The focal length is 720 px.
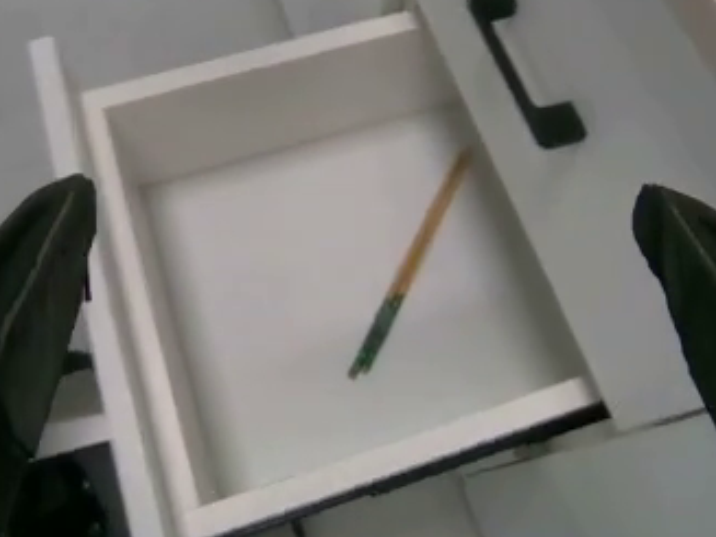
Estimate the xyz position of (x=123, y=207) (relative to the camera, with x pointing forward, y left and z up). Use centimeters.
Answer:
(51.1, 17.2, 4.5)

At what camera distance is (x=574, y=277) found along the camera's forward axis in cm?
40.4

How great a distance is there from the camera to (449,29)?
0.46m

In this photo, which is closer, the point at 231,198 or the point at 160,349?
the point at 160,349

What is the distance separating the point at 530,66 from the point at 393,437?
340 mm

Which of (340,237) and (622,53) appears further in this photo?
(340,237)

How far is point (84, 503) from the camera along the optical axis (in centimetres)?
72.9

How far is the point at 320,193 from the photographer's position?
2.209ft

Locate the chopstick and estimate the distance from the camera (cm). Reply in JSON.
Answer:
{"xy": [412, 266], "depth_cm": 65.5}

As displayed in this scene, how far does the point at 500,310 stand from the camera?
65.0 centimetres

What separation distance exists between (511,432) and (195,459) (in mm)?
211

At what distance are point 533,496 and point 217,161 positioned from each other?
383 mm

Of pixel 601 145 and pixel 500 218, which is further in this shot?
pixel 500 218

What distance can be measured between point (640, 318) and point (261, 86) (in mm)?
336

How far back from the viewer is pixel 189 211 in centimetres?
65.1

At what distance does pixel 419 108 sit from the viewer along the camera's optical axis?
66.5cm

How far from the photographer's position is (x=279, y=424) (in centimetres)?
59.7

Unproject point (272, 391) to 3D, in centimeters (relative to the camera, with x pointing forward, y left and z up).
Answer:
(60.6, 7.3, -10.2)
